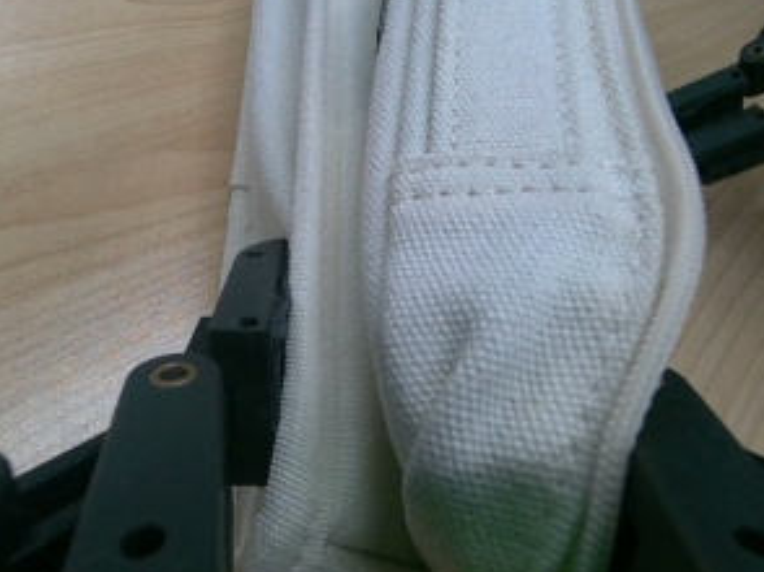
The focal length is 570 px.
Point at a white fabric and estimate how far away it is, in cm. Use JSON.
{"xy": [474, 188], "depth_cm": 8.1}
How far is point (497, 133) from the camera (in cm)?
8.4
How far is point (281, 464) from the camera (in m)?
0.091
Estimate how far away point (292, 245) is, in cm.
10.4
